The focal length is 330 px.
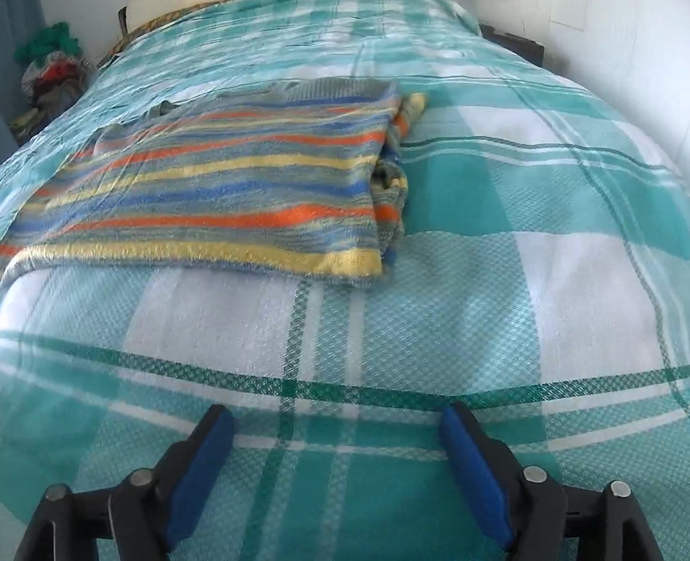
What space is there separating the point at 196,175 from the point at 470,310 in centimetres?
18.1

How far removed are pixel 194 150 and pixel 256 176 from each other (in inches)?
2.99

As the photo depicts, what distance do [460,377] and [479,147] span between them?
0.542ft

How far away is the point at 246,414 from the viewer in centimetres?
9.4

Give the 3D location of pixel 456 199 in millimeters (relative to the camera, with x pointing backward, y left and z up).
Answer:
(-161, -58, 43)

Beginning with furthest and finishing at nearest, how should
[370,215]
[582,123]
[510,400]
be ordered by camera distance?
[582,123] > [370,215] > [510,400]

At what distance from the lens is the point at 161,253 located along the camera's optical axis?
14.4 centimetres

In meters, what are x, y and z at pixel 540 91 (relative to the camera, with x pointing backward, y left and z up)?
(-0.274, -0.217, 0.220)

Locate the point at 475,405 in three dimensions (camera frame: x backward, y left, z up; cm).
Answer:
(-9.3, -4.2, -3.8)

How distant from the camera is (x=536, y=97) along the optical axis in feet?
0.852

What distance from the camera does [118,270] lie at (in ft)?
0.464

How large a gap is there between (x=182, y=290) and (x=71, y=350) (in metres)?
0.066

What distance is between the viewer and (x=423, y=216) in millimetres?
153

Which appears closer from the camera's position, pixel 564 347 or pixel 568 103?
pixel 564 347

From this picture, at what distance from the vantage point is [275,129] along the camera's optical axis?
0.225 meters

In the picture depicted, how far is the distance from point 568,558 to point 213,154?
0.911ft

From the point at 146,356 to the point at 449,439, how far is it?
0.112m

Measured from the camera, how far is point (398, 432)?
0.291 feet

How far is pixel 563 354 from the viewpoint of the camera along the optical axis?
10.0 centimetres

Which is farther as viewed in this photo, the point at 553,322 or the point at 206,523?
the point at 553,322

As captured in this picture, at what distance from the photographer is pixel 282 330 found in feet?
0.372

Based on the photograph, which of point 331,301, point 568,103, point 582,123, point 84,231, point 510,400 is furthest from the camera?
point 568,103

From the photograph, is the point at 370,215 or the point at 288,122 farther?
the point at 288,122
